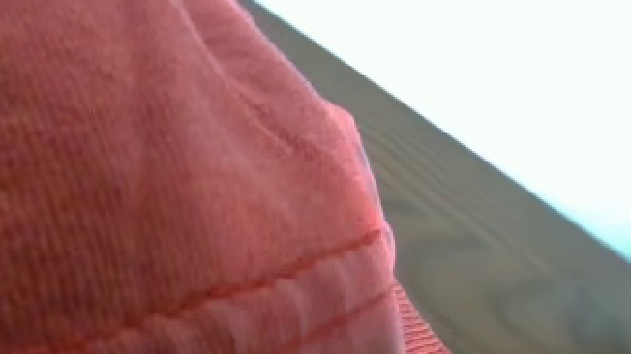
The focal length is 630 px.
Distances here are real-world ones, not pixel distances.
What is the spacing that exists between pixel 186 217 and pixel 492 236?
44.4 centimetres

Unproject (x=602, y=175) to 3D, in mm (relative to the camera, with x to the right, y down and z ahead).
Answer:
(207, 0, 499)

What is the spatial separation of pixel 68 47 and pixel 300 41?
29.7 centimetres

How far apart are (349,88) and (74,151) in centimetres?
33.1

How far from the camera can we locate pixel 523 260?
1.727 feet

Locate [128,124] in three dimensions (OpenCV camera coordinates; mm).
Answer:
(-24, -7, 79)

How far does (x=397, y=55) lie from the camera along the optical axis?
0.386m

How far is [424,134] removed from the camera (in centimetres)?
44.9

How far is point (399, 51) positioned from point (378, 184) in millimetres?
80

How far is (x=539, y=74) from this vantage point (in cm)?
39.0

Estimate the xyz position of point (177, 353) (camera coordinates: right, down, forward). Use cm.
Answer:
(-1.6, 2.0, 6.8)

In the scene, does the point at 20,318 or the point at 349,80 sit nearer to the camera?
the point at 20,318

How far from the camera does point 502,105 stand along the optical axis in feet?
1.394

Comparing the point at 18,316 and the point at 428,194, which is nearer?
the point at 18,316

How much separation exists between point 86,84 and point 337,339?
1.91 inches

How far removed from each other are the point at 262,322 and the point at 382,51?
32.1cm

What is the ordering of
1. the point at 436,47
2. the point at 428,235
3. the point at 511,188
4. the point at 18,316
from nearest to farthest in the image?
1. the point at 18,316
2. the point at 436,47
3. the point at 428,235
4. the point at 511,188

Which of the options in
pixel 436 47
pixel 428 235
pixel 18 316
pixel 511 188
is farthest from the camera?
pixel 511 188

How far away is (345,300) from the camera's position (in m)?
0.093

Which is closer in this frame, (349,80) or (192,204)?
(192,204)

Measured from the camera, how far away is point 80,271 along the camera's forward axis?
0.066 meters

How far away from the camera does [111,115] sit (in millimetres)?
77

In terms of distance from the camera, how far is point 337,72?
0.389m
